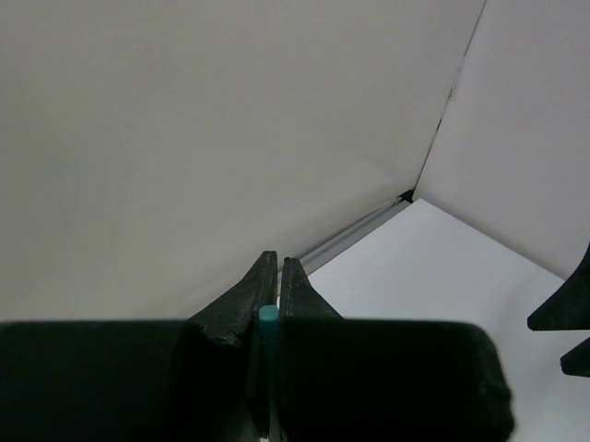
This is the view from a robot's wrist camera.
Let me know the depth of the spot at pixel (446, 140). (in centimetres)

about 83.5 cm

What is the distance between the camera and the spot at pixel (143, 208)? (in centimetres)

about 40.6 cm

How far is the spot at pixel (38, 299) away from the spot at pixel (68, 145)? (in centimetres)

about 17.7 cm

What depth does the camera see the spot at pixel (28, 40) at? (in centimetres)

about 25.6 cm

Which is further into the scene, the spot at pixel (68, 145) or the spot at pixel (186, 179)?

the spot at pixel (186, 179)

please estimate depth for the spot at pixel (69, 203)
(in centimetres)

about 34.3 cm

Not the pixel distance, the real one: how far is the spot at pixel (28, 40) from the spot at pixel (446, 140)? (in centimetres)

about 79.5 cm

